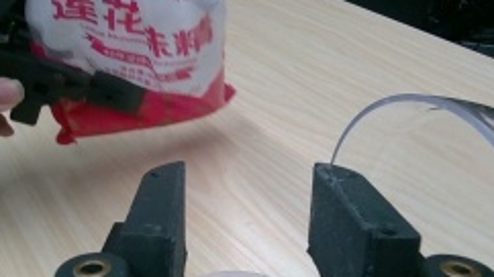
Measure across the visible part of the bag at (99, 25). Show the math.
Actual span ≈ 11.9 cm
Endpoints: (32, 38), (223, 1)
Apparent span = √((223 − 32)² + (38 − 1)²) = 195 px
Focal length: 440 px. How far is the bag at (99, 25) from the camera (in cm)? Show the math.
Distance = focal length × actual span ÷ apparent span = 440 × 11.9 ÷ 195 = 26.9 cm
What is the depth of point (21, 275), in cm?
29.4
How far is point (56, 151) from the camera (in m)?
0.386
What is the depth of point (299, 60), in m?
0.484
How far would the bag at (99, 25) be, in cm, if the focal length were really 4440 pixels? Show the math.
Distance = focal length × actual span ÷ apparent span = 4440 × 11.9 ÷ 195 = 271.0 cm
